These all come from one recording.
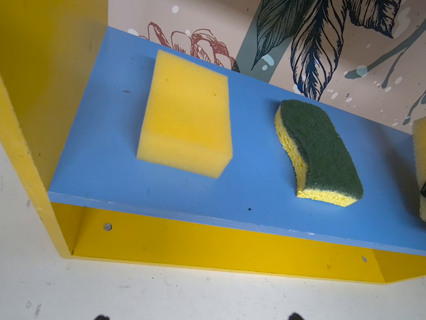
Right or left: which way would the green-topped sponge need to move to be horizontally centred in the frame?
left
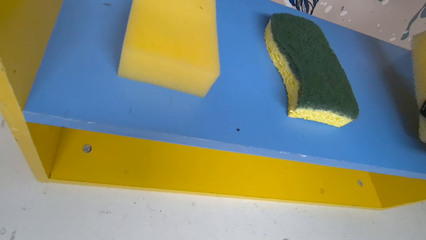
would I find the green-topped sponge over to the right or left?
right
